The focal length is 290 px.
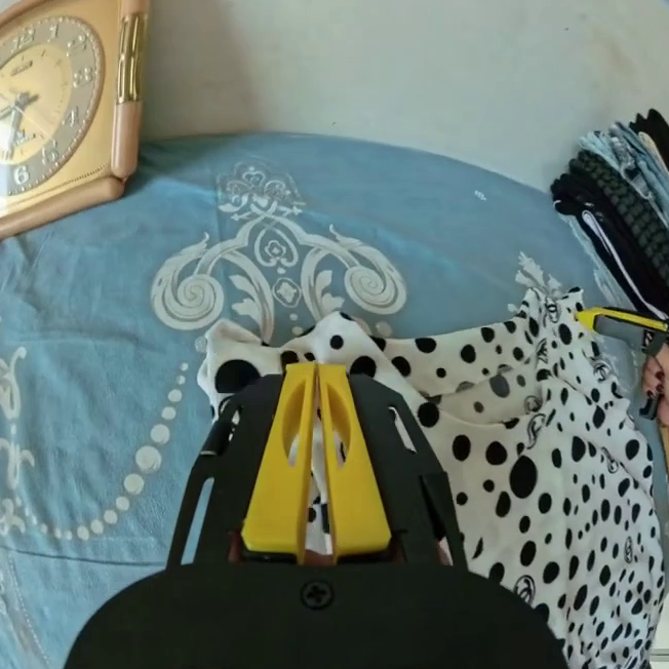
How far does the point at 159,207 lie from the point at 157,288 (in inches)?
5.84

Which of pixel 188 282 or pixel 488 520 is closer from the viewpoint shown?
pixel 488 520

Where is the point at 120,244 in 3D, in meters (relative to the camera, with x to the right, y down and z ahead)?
(-0.262, -0.122, 0.293)

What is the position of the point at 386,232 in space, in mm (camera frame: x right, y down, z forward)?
(71, -142, 387)

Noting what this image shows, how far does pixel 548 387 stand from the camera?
0.306 m

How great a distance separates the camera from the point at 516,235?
0.501 meters

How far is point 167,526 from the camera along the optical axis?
167 mm

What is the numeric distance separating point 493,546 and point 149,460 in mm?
328

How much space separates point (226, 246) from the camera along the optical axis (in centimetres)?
31.9

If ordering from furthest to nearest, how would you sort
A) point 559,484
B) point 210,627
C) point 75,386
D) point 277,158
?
point 277,158 > point 559,484 > point 75,386 > point 210,627

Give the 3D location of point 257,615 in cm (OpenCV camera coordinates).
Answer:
(-1.4, 5.1, 3.5)

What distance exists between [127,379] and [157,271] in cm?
12.9

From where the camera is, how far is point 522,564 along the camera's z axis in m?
0.200

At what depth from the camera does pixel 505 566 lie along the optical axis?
0.197 meters

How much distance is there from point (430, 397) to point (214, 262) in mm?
272

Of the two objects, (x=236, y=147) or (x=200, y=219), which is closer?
(x=200, y=219)

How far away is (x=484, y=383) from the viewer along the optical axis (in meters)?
0.300

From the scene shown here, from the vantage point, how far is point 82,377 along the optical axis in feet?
0.684

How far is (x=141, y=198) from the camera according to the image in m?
0.339

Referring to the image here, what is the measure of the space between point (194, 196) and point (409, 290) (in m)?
0.317

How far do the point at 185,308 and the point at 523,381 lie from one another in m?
0.401

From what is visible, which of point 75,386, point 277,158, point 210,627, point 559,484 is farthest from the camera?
point 277,158
